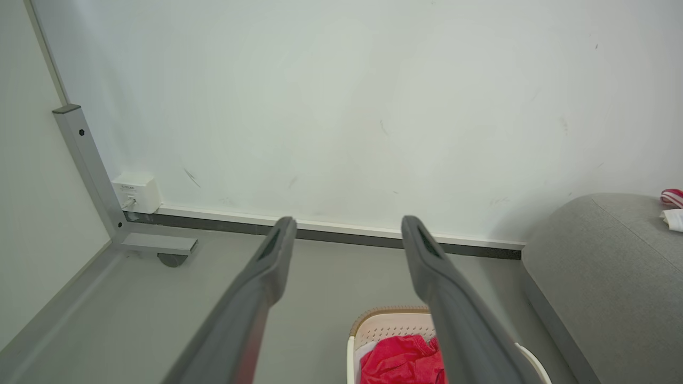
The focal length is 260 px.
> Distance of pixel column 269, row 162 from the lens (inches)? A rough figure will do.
26 in from the camera.
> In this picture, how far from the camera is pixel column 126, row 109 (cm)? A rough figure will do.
Approximately 58 cm.
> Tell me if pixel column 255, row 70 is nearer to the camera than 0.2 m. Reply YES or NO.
NO
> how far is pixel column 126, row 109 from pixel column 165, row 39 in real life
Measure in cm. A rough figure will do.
I get 20 cm.
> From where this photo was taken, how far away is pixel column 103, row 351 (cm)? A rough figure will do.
I'd say 47 cm.
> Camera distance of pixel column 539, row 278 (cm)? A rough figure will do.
I'd estimate 60 cm.
